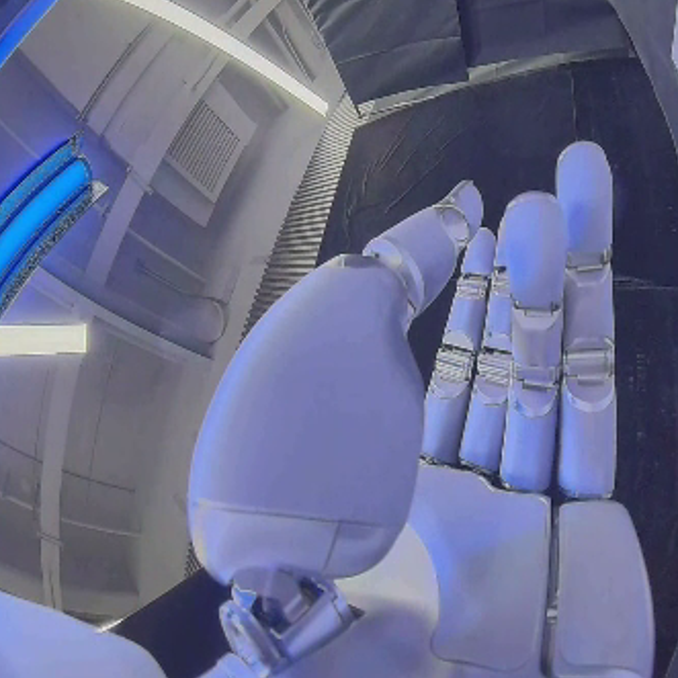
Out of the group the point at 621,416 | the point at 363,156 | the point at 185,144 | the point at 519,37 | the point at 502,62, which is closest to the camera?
the point at 621,416

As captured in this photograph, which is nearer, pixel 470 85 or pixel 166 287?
pixel 470 85

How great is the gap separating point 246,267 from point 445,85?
5.416 feet

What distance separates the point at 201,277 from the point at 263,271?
1.509ft

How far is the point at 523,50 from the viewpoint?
0.72 m

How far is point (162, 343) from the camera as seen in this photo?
5.694 feet

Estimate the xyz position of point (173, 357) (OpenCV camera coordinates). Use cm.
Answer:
(-114.7, 11.9, 179.3)

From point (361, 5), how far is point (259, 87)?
59.30 inches

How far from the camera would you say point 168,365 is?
1.81 m

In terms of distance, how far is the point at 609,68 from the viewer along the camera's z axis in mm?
523

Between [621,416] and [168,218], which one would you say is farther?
[168,218]

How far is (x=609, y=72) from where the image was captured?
0.52 m

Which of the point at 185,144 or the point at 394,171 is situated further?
the point at 185,144

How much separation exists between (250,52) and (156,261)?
1214mm

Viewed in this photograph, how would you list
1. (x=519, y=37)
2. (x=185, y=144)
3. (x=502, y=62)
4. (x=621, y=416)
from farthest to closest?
(x=185, y=144) → (x=502, y=62) → (x=519, y=37) → (x=621, y=416)

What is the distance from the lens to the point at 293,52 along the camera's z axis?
5.970 feet

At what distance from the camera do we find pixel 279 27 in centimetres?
188.5

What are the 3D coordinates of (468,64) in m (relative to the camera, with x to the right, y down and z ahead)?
(0.521, -0.975, 0.888)

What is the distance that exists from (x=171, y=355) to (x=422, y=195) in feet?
5.79

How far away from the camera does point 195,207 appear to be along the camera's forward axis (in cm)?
183.1

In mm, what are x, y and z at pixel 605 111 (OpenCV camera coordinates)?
(921, -655, 542)

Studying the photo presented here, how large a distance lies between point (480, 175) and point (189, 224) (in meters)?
1.89

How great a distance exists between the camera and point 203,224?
74.64 inches
